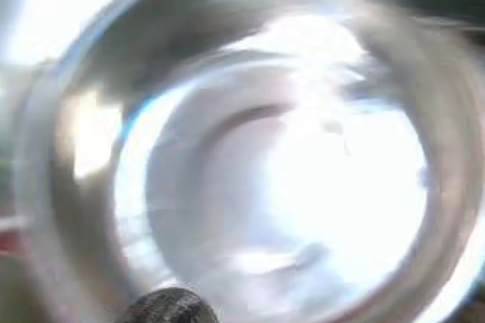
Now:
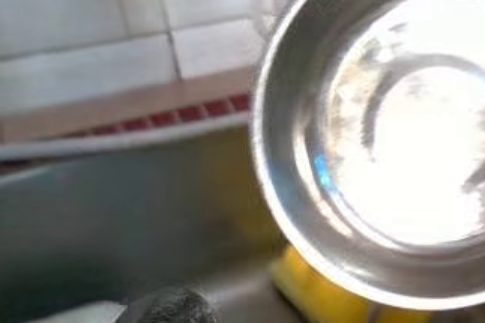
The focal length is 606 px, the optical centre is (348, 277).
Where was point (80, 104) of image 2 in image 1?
out of view
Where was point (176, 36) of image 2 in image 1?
out of view
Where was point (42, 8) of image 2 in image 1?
out of view
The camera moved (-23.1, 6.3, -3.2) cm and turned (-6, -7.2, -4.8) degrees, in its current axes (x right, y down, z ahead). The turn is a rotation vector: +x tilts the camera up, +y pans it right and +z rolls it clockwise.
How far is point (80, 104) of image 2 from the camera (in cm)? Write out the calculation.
Match in image 1: out of view, so can't triangulate
Estimated depth: about 44.2 cm
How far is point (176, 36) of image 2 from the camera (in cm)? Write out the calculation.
Match in image 1: out of view, so can't triangulate
Estimated depth: about 46.3 cm
